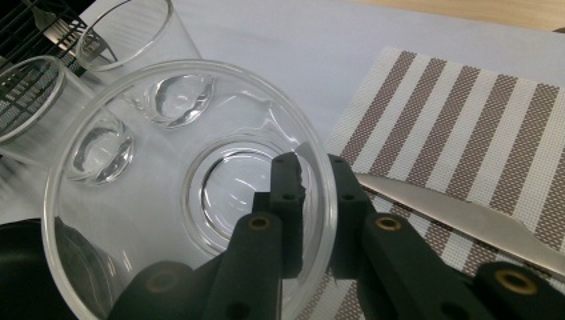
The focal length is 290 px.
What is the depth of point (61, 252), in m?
0.102
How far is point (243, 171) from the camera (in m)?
0.169
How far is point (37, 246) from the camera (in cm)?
19.6
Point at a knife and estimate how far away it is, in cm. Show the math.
Location: (479, 222)
Edge pixels: (458, 229), (470, 202)
Span in the image = √((470 - 458)² + (229 - 202)²) = 30 px
True span ≈ 1.7 cm
Distance = focal length · true span / span in the image = 290 · 1.7 / 30 = 16.4 cm
